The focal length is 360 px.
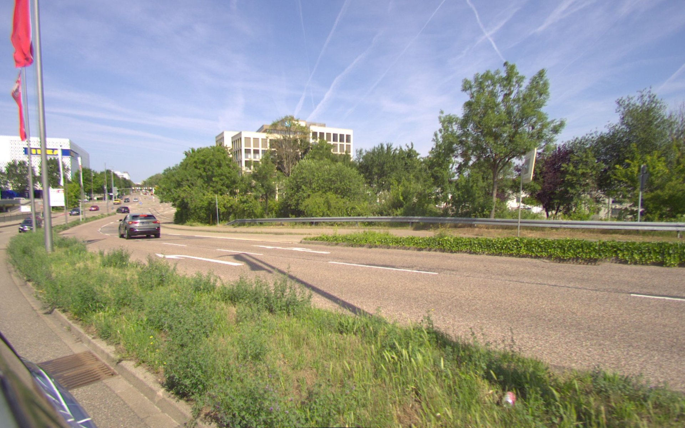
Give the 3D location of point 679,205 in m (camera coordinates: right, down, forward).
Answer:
(15.26, -0.30, 15.87)

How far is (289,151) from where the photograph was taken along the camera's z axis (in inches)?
2359

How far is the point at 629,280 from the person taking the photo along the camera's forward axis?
21.0ft

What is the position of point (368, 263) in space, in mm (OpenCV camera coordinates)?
(826, 1300, 9335)

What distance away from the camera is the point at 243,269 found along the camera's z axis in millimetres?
8875

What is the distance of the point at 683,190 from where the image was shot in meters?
15.6

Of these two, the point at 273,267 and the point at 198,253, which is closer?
the point at 273,267

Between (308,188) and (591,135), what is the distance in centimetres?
2714

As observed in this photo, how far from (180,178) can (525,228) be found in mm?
49989

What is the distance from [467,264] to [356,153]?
40.7 m

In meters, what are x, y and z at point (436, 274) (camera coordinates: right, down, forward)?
(2.11, 1.27, 7.55)

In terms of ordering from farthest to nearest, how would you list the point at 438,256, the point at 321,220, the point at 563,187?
the point at 563,187, the point at 321,220, the point at 438,256

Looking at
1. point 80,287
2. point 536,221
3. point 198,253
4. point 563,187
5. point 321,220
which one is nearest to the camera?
point 80,287

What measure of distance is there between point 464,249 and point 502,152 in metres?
7.85

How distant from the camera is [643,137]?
29.0 metres

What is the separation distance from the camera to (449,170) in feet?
94.3

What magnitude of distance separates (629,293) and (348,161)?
141 ft

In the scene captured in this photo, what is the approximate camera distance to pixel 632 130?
3422cm

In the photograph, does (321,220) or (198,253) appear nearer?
(198,253)

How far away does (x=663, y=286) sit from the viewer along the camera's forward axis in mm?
5748

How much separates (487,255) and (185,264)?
28.2ft

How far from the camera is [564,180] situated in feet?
104

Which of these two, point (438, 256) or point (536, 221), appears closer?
point (438, 256)
